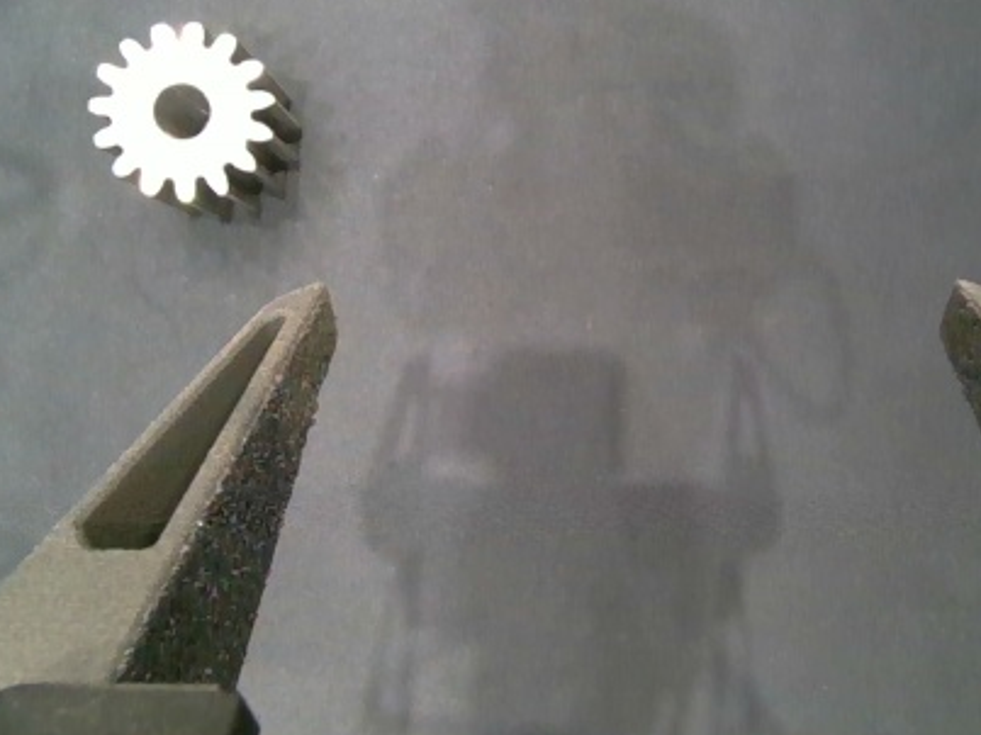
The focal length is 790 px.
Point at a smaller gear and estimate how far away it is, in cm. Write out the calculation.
Location: (200, 135)
Endpoints: (165, 197), (228, 34)
Apparent span = √((228 − 165)² + (197 − 34)²) = 175 px
Actual span ≈ 5.0 cm
Distance = focal length × actual span ÷ apparent span = 790 × 5.0 ÷ 175 = 22.6 cm
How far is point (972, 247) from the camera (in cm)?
26.8
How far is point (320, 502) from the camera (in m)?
0.249
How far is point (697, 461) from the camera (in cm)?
25.9
